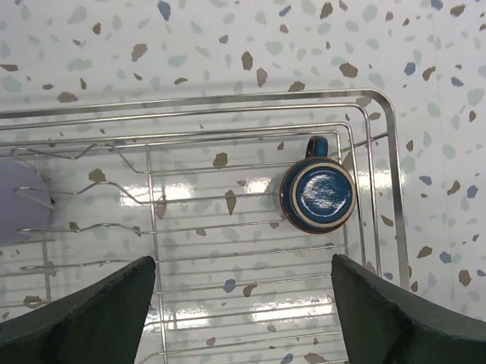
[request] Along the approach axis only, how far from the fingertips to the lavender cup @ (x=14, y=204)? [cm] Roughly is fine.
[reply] ~11 centimetres
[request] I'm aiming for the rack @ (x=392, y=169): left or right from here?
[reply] right
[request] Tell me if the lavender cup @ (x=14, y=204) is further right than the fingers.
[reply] no
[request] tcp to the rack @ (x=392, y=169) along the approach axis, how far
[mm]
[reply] ~114 millimetres
